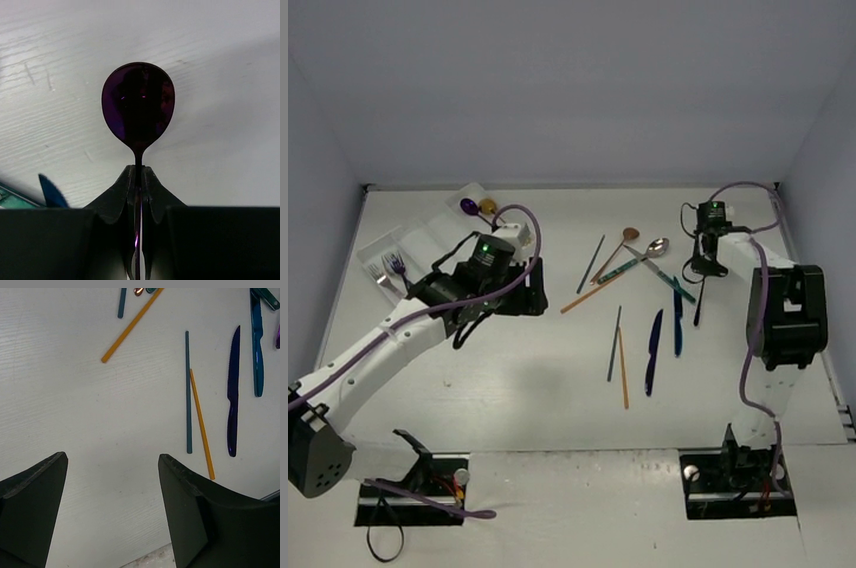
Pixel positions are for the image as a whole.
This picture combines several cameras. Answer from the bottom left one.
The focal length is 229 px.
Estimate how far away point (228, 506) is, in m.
0.055
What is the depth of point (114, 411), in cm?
32.0
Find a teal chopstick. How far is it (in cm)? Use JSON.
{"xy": [188, 392], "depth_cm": 34.8}
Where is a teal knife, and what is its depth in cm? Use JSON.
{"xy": [258, 346], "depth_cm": 37.4}
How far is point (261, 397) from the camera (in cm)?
39.5
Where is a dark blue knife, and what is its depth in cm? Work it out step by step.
Position in the image: (234, 389)
Edges: (231, 456), (234, 333)
Span in pixels = √((234 − 231)² + (456 − 333)²) = 123 px
True span ≈ 20.0 cm
Distance = focal length × true span ÷ span in pixels = 229 × 20.0 ÷ 123 = 37.2 cm
